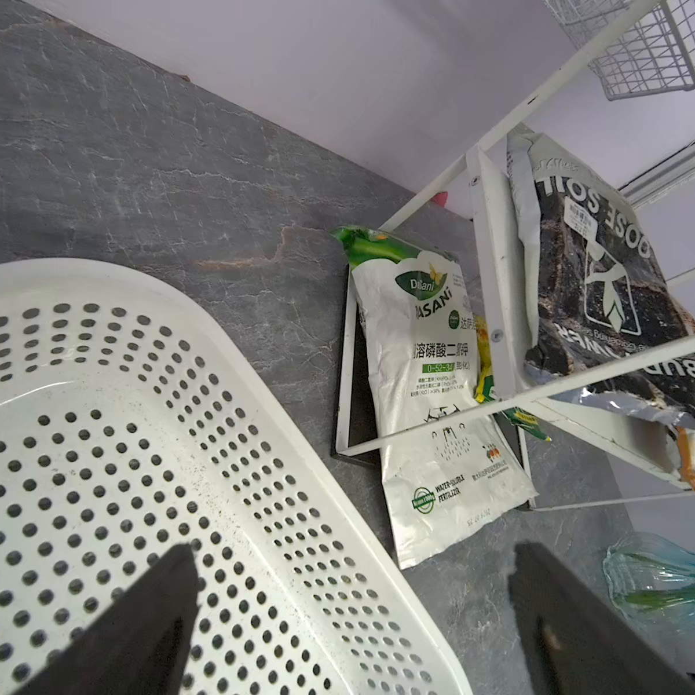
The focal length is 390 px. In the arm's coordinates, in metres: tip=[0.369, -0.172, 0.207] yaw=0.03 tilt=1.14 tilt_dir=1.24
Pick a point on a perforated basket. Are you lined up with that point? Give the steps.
Perforated basket: at (39, 425)
Going straight down, the gripper lands at: (152, 584)
Offset right in the picture ≈ -0.077 m
Offset up in the picture ≈ 0.069 m
Picture right, in the arm's axes = (cos(yaw), sin(yaw)) = (cos(0.03), sin(0.03)) = (1.000, 0.030)
Picture up, in the arm's axes = (-sin(yaw), cos(yaw)) = (-0.030, 1.000)
Move = offset right · picture right + offset up · picture up = -0.077 · (1.000, 0.030) + 0.069 · (-0.030, 1.000) = (-0.079, 0.067) m
Target = tip + move = (0.369, -0.172) + (-0.079, 0.067) = (0.290, -0.105) m
Length of the move = √((-0.079)² + 0.067²) = 0.104 m
Lined up (within 0.02 m)? 0.104 ≥ 0.02, so no
